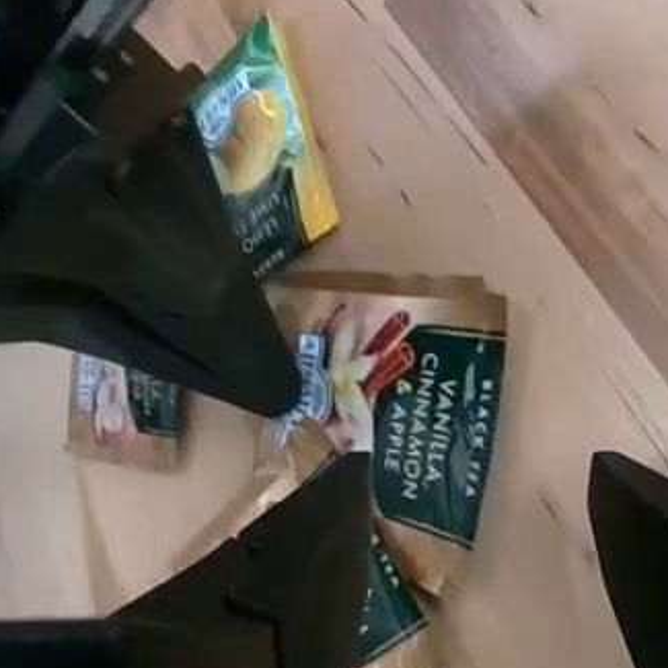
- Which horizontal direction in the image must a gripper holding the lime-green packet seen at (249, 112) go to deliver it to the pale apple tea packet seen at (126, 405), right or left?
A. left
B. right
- A
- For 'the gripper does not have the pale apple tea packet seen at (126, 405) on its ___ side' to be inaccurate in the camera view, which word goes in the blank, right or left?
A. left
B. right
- A
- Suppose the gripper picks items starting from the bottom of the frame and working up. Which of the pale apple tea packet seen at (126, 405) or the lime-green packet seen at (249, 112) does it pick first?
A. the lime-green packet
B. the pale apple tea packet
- B
